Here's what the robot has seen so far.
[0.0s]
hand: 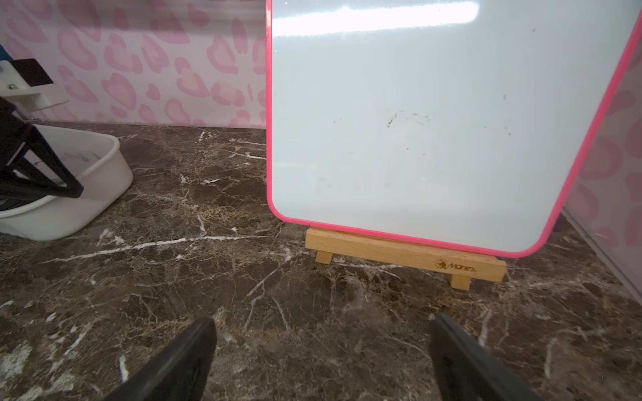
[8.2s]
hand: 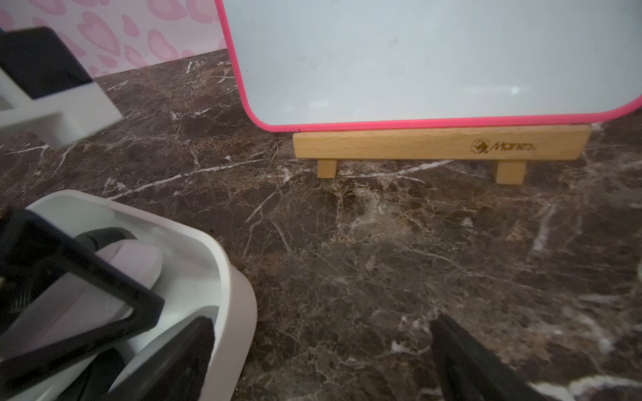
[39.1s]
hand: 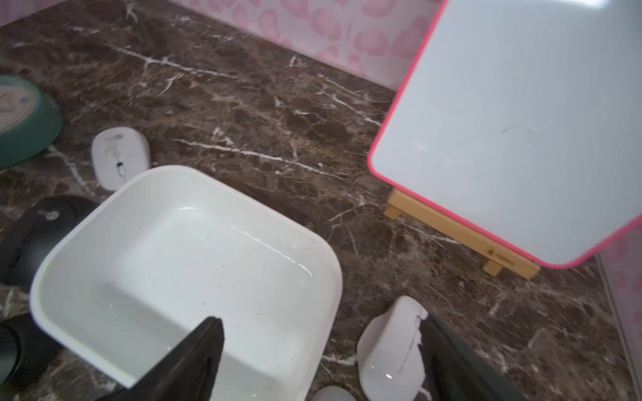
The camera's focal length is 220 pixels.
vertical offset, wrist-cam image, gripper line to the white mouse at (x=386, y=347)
down 142 mm
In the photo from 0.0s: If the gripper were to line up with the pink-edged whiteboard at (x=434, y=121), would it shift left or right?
right
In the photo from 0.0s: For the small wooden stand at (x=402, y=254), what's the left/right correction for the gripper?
right 82 mm
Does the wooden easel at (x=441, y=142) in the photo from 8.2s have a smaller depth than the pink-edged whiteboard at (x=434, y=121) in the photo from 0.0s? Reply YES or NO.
YES
